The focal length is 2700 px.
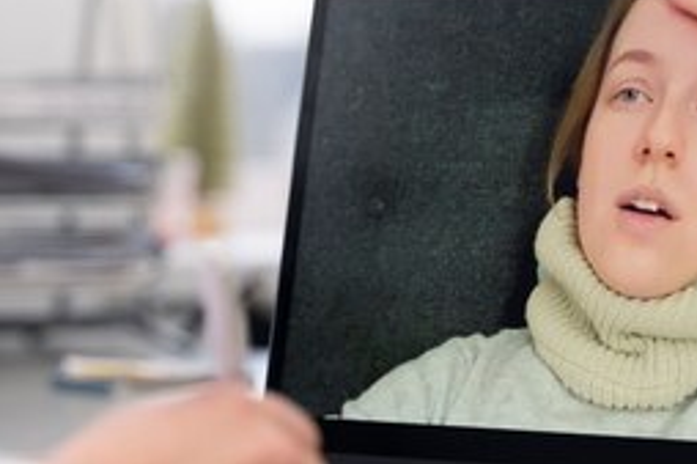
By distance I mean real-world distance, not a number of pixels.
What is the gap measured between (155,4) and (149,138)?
1.19 feet

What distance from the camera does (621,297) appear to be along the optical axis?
1.03 m

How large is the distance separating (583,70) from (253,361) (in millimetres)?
1092

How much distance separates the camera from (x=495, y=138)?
3.63 feet

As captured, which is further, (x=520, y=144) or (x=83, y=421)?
(x=83, y=421)

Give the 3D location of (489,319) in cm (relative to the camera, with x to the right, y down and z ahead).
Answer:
(6, 4, 108)

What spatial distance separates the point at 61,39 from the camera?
8.84 feet

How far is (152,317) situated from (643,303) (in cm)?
155

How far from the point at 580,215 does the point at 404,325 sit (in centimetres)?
10

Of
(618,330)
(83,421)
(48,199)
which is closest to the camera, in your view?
(618,330)

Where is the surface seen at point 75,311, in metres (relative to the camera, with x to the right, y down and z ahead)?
(-0.26, 0.08, 2.56)

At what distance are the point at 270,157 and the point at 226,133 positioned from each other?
0.13 m

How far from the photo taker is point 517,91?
111 cm

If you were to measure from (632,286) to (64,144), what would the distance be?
169cm

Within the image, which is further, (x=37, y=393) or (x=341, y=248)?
(x=37, y=393)

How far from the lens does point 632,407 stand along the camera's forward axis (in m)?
1.04

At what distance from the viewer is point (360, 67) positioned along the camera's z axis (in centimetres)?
119

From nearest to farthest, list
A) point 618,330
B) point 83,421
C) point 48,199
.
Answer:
point 618,330, point 83,421, point 48,199

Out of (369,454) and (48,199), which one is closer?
(369,454)

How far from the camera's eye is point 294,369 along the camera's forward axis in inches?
45.5

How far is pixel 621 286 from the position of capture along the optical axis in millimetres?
1032

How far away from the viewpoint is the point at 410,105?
1162 mm

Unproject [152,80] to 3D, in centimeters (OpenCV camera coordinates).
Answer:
(-18, -14, 249)
